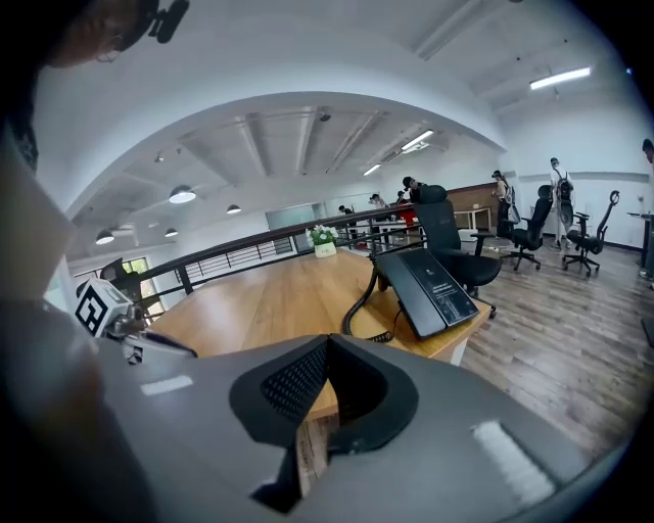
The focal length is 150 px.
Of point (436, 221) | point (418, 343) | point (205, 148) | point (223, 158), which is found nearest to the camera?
point (418, 343)

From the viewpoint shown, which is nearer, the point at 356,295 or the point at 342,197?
the point at 356,295

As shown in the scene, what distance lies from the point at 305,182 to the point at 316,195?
683 millimetres

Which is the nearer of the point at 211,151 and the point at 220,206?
the point at 211,151

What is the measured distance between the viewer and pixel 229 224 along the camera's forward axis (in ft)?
16.048

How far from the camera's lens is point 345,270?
1.977ft

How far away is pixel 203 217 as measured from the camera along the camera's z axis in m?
4.549

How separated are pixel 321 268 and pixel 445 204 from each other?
1.282m

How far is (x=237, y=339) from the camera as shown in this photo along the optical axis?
0.963 feet

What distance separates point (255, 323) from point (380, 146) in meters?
5.601

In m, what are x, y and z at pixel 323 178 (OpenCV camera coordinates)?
(-0.239, -3.254, 5.630)

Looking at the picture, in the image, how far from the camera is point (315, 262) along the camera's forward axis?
32.74 inches

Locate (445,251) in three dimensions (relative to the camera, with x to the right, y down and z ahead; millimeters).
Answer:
(920, -76, 1067)

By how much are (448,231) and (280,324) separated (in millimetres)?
1457

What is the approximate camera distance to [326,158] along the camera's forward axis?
15.605 ft

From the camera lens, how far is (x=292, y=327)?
12.39 inches

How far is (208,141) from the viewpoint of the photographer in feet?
7.988

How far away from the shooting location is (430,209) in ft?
3.818

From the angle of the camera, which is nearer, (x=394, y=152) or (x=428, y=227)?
(x=428, y=227)

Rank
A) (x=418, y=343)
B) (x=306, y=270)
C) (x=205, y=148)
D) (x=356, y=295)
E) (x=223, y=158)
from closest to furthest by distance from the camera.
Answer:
(x=418, y=343) → (x=356, y=295) → (x=306, y=270) → (x=205, y=148) → (x=223, y=158)

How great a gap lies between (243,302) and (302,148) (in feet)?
15.627

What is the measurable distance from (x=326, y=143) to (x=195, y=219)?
16.781ft

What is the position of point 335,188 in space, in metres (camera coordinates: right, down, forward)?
(0.241, -2.864, 5.744)
